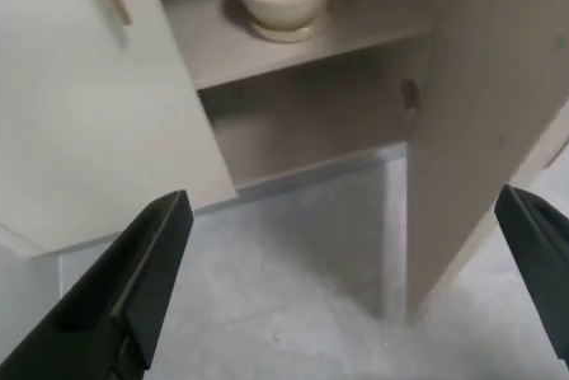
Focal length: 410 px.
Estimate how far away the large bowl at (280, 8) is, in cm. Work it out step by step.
Actual span ≈ 10.3 cm
Opposite edges: (247, 8), (324, 8)
Span in the image = 324 - 247 = 77 px
Depth = focal length × actual span / span in the image = 410 × 10.3 / 77 = 54.8 cm
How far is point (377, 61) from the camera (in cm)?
93.9
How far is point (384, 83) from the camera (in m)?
0.923
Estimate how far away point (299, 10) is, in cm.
51.7
